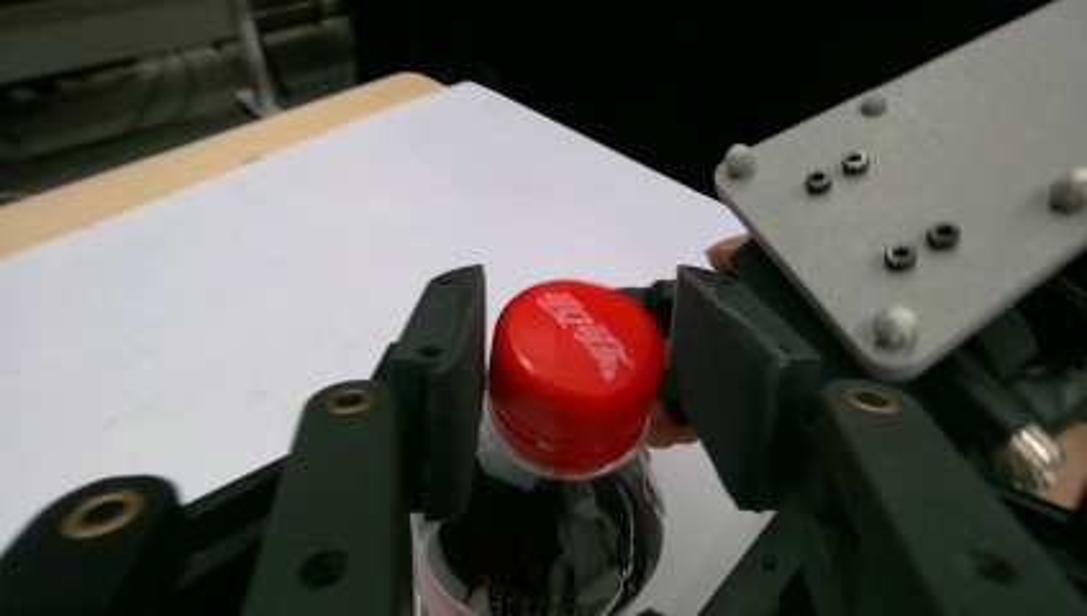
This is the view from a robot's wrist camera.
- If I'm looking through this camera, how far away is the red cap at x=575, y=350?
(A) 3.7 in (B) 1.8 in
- (A) 3.7 in
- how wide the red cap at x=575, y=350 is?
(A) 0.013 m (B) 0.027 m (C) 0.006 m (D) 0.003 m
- (B) 0.027 m
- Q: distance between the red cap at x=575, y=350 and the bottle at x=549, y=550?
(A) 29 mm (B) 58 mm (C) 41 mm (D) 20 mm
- (C) 41 mm
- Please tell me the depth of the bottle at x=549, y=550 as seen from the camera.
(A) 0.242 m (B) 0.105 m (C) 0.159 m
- (B) 0.105 m
